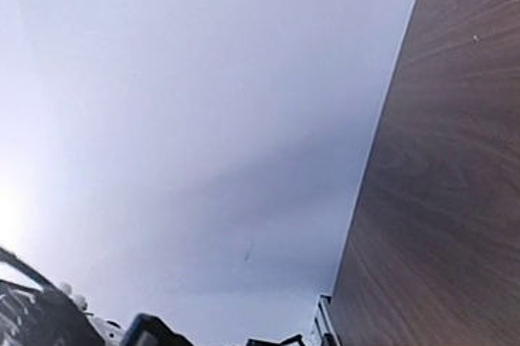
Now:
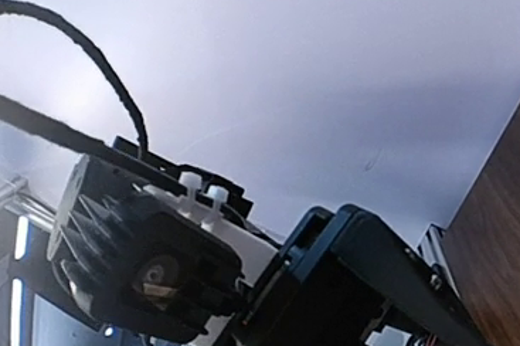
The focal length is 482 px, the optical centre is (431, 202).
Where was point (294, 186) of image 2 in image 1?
[185, 289]
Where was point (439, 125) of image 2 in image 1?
[300, 202]
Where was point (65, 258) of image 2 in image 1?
moved
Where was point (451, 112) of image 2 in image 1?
[308, 187]
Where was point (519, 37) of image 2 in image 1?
[355, 99]
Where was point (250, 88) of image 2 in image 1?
[123, 208]
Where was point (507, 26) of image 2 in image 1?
[341, 92]
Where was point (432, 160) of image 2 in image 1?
[303, 236]
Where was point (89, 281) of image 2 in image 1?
moved
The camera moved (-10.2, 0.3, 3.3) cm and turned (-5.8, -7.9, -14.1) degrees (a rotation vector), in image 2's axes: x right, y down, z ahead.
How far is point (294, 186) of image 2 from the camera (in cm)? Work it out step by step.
Same point in image 1: (185, 289)
Lens distortion: too large to triangulate
Estimated depth: about 73.8 cm
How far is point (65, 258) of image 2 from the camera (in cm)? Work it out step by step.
Same point in image 1: it moved, so can't triangulate
Estimated depth: about 9.8 cm
